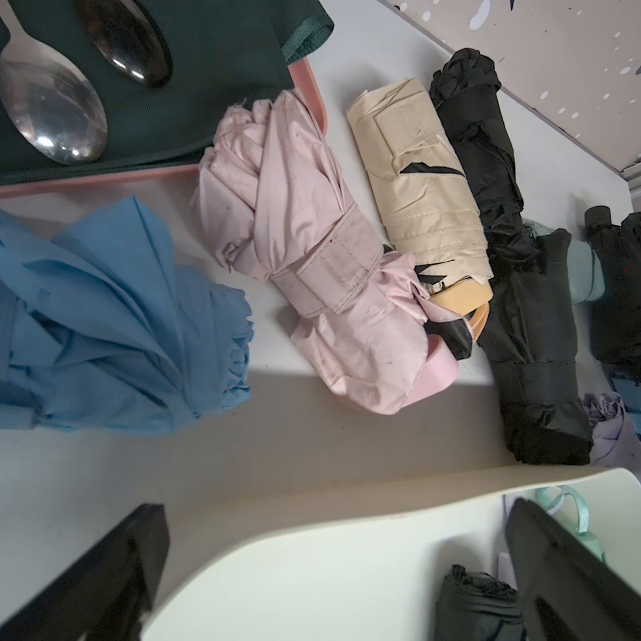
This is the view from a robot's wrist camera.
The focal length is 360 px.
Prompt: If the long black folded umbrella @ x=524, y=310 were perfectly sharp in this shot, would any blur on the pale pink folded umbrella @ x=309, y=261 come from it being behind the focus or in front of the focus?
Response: in front of the focus

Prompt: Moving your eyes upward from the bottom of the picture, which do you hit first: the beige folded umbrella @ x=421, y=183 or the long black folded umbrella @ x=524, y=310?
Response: the long black folded umbrella

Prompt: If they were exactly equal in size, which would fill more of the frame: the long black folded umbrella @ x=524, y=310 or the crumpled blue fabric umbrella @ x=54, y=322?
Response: the crumpled blue fabric umbrella

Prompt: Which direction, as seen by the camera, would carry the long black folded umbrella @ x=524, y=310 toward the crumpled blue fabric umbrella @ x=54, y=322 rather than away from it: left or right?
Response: left

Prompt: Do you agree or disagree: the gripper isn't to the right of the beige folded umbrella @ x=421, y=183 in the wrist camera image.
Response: agree

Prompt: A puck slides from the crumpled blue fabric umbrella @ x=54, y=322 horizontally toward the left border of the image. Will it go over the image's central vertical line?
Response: no

